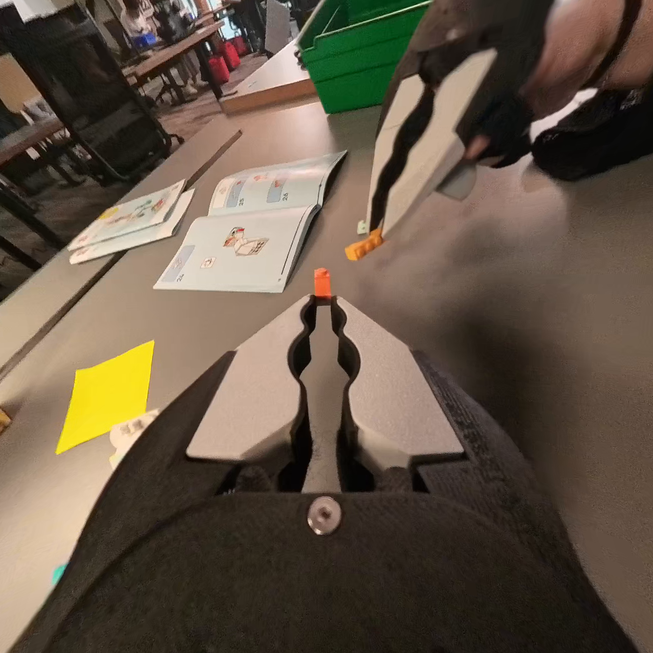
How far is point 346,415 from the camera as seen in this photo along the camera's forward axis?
0.074 metres

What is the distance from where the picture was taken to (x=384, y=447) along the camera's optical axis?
0.217 ft

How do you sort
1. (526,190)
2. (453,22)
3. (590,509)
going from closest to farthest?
(590,509)
(453,22)
(526,190)

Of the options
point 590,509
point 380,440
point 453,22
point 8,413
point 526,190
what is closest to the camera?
point 380,440

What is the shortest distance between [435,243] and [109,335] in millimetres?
333

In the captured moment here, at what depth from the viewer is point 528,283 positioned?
189mm

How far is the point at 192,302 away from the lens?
11.12 inches

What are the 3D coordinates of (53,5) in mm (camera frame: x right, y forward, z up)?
(-4683, 4758, 5488)

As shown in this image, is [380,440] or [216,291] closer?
[380,440]

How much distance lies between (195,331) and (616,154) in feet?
1.241

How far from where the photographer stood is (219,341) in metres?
0.240

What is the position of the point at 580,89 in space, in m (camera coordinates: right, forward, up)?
(0.170, 0.185, 0.159)

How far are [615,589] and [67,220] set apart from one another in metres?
3.831

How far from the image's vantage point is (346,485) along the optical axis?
15.0cm

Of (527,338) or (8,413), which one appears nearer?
(527,338)

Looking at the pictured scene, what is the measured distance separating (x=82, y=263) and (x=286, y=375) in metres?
0.490

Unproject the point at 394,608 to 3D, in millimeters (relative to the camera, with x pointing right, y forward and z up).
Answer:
(10, 40, -41)

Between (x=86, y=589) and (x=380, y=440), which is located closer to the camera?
(x=86, y=589)

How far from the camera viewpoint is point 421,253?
0.234m

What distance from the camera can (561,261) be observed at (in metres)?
0.192

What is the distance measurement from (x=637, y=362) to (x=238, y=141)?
24.77 inches

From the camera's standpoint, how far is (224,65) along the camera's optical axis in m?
4.415

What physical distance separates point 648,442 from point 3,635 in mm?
349
